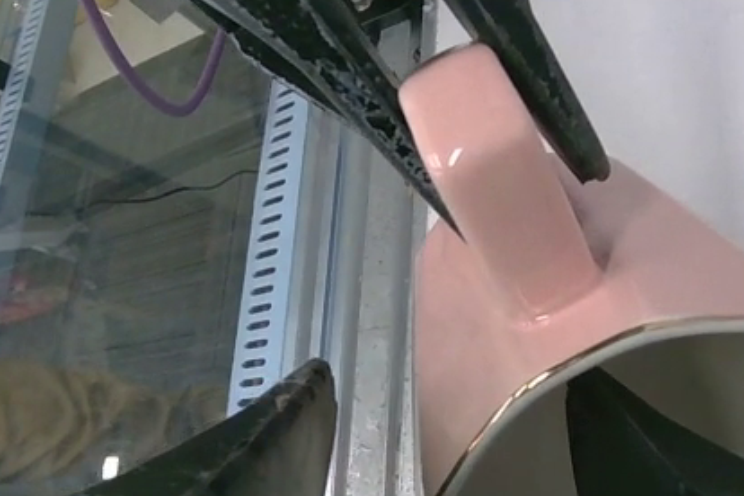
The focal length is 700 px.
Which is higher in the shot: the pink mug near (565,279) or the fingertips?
the pink mug near (565,279)

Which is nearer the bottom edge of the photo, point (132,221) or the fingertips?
the fingertips

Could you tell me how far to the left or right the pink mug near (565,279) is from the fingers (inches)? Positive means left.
-0.7

